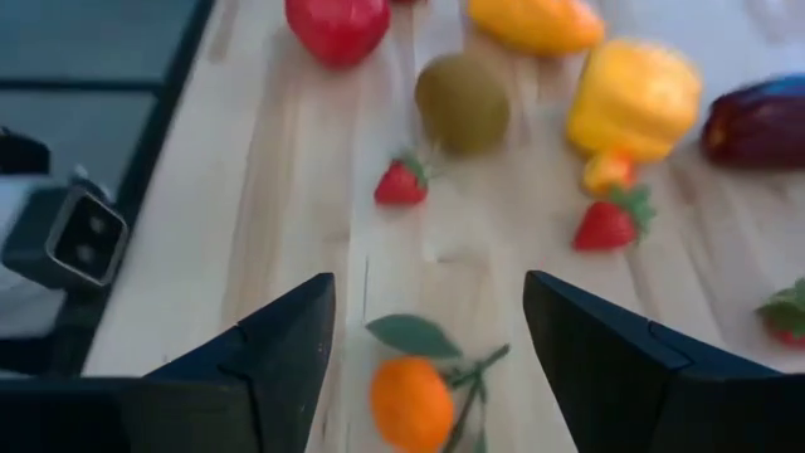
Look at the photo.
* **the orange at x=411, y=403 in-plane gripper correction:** left by 0.6 cm, down by 8.3 cm
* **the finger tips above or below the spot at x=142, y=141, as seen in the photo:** below
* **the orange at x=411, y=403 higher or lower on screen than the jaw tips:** lower
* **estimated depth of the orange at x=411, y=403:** 18.2 cm
